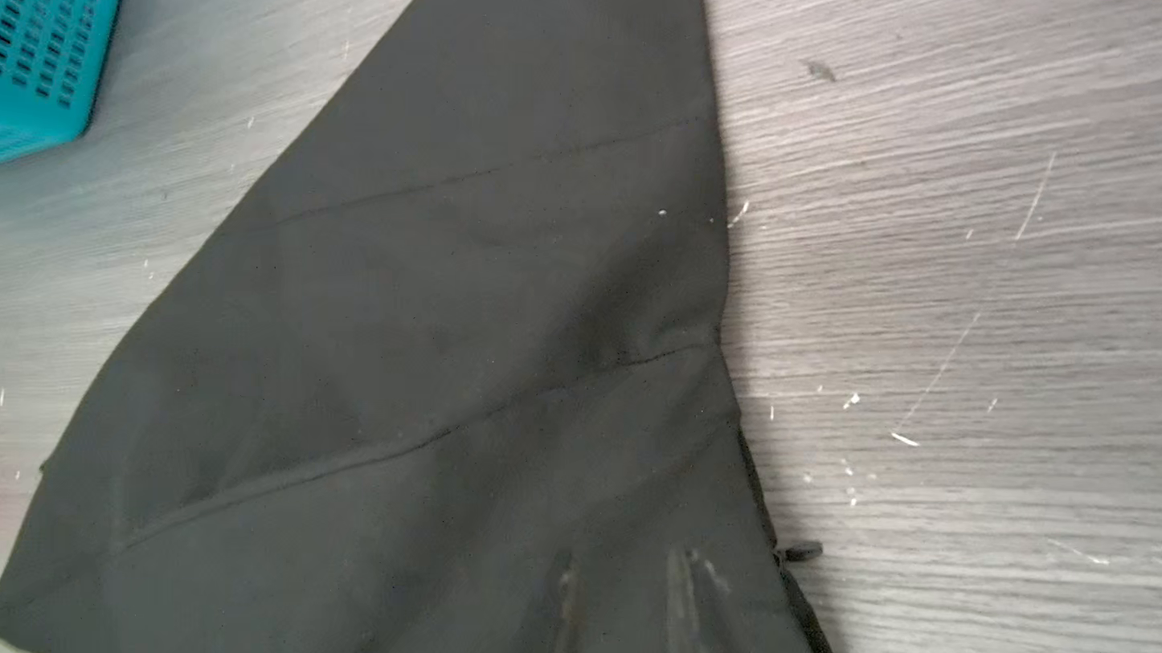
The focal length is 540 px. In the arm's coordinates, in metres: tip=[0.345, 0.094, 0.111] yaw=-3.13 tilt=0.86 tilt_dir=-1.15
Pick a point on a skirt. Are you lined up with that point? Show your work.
Skirt: pixel (435, 282)
Where the gripper would land if lowered vertically: (744, 517)
Gap right in the image ~ -0.124 m
Gap up in the image ~ 0.084 m
Image right, in the arm's axes = (cos(yaw), sin(yaw)) = (cos(-3.13), sin(-3.13)) = (-1.000, -0.012)
Image up, in the arm's axes = (-sin(yaw), cos(yaw)) = (0.012, -1.000)
Move = gap right * image right + gap up * image up = -0.124 * (-1.000, -0.012) + 0.084 * (0.012, -1.000) = (0.125, -0.083) m
Target = tip + move = (0.345, 0.094) + (0.125, -0.083) = (0.470, 0.011) m
Distance to move = sqrt(0.125**2 + (-0.083)**2) = 0.150 m
Lined up (within 0.02 m)? 0.150 >= 0.02, so no
